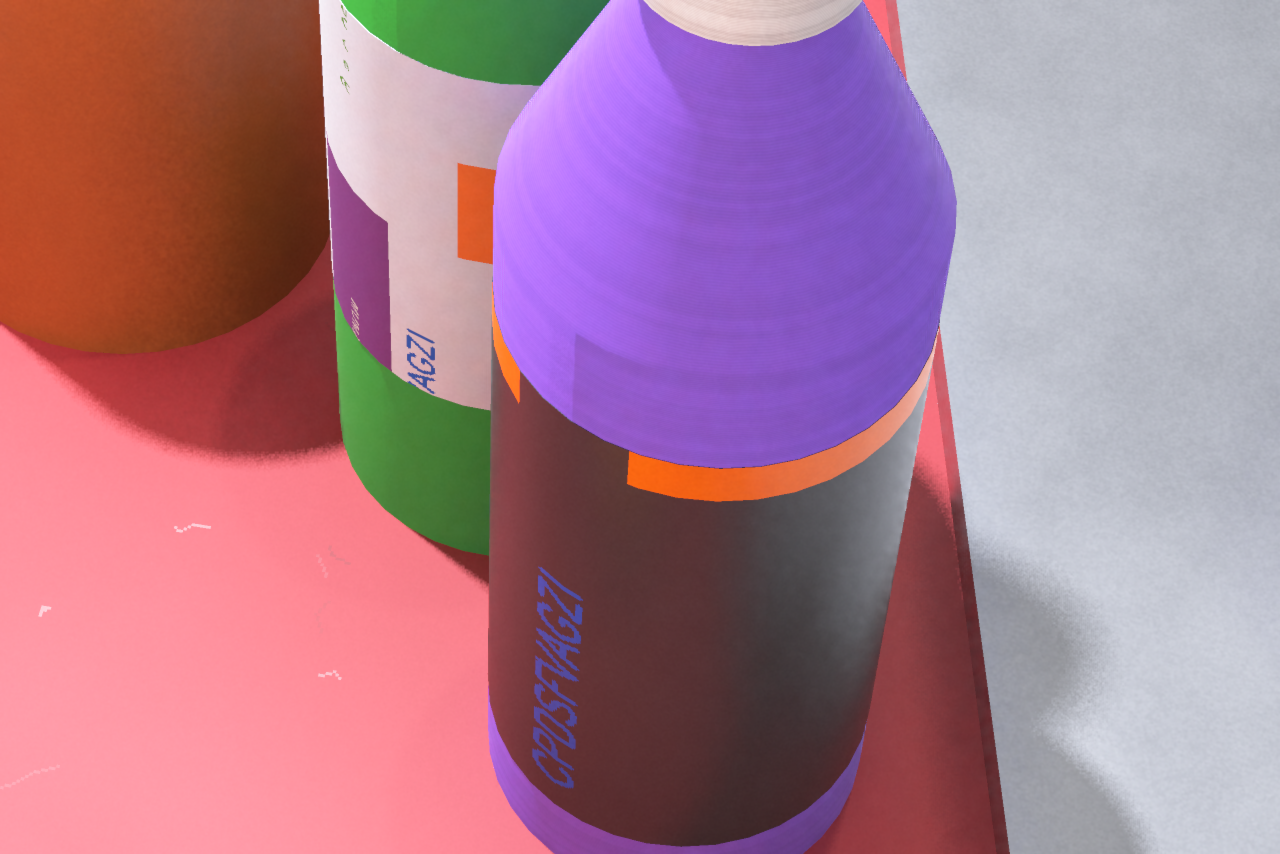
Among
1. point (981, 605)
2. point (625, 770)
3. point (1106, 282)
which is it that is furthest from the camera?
point (1106, 282)

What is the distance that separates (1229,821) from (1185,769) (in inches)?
0.43

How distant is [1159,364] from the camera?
1.889ft

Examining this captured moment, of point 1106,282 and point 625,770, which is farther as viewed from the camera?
point 1106,282

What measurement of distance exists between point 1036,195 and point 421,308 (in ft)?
0.44

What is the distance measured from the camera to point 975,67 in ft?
2.02

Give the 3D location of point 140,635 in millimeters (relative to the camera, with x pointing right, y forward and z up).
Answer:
(-80, 548, -34)

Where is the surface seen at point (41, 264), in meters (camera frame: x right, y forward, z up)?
(-0.099, 0.565, 0.027)

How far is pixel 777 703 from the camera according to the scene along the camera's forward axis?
1.587 ft

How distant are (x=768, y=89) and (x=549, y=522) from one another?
8.4 cm

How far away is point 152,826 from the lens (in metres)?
0.53

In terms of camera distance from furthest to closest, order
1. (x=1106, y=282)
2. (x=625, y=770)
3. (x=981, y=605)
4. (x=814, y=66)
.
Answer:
1. (x=1106, y=282)
2. (x=981, y=605)
3. (x=625, y=770)
4. (x=814, y=66)

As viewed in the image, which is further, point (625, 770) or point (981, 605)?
point (981, 605)

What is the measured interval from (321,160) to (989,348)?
0.387 ft

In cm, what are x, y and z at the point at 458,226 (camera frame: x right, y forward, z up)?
(-2.6, 49.4, 2.9)

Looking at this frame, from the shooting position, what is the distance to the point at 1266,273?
0.59 metres

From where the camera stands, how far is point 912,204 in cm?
42.2

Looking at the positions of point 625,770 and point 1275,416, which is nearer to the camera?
point 625,770

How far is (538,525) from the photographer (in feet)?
1.52

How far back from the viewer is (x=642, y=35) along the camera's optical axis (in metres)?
0.40

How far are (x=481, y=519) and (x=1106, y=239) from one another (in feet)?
0.41

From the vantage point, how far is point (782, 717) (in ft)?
1.60

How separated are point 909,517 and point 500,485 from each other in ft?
0.38
